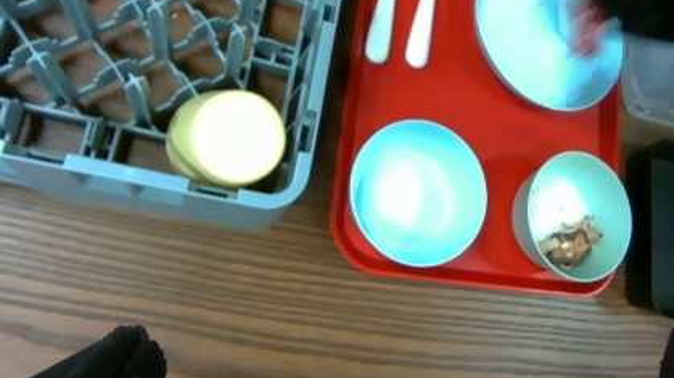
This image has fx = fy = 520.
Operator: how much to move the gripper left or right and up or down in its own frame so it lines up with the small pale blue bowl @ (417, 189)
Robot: 0.4 cm to the right / 15.0 cm down
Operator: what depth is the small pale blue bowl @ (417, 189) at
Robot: 46.7 cm
